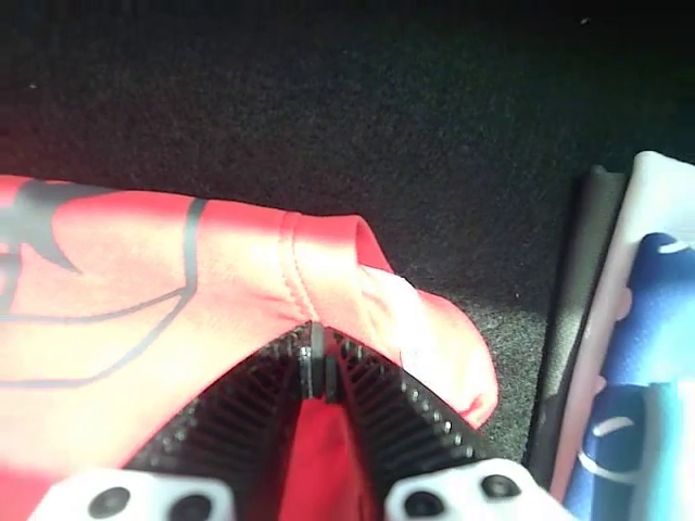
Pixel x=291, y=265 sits 125 millimeters from the camera.
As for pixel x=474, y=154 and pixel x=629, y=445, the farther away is pixel x=474, y=154.
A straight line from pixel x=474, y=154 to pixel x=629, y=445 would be 93 millimeters long.
